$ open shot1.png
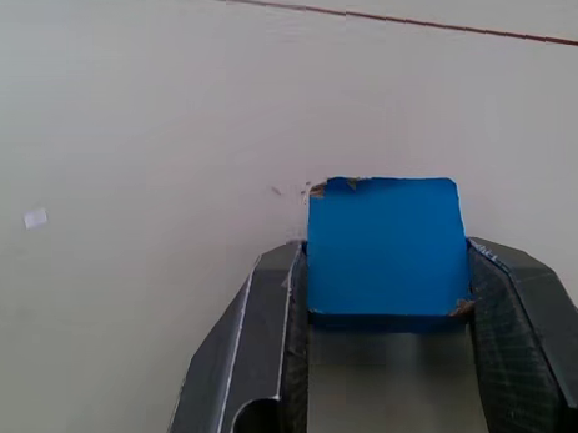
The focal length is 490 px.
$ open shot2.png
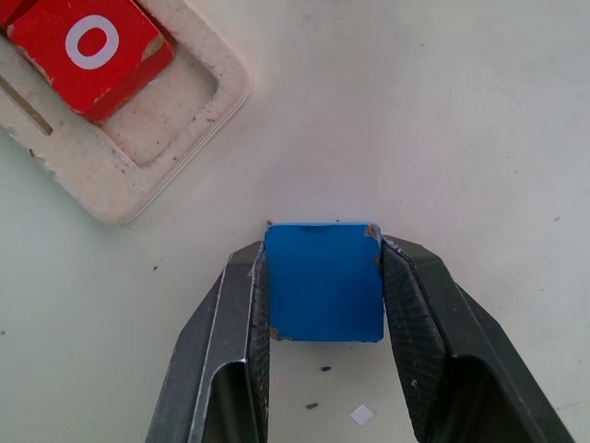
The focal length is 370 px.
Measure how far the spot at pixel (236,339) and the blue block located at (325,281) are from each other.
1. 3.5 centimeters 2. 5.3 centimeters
1

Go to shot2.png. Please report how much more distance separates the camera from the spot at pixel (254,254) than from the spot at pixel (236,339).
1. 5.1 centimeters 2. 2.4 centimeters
2

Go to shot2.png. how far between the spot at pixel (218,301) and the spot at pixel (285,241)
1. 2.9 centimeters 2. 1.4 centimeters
1

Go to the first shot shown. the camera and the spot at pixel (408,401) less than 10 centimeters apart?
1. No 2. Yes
2

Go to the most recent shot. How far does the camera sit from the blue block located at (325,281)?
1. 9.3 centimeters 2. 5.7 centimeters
1

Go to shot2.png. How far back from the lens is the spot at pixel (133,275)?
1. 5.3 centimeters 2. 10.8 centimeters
2

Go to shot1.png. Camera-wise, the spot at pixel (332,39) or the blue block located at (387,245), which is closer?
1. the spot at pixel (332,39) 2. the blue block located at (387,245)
2

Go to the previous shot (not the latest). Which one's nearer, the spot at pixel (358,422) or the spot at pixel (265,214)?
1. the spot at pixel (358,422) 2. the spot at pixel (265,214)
1

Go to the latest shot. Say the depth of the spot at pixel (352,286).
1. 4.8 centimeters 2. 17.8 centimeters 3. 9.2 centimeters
3

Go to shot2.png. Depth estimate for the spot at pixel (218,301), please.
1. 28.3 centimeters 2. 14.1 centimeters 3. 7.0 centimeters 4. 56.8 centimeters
3

